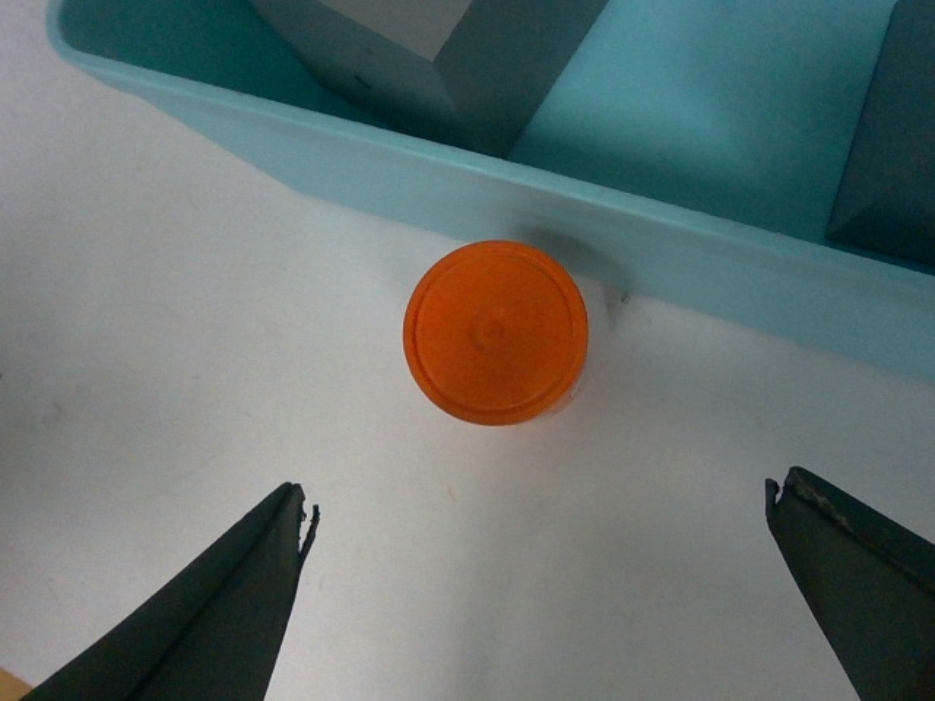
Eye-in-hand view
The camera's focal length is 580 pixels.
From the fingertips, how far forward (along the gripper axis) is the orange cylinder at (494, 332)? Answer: 5.0 centimeters
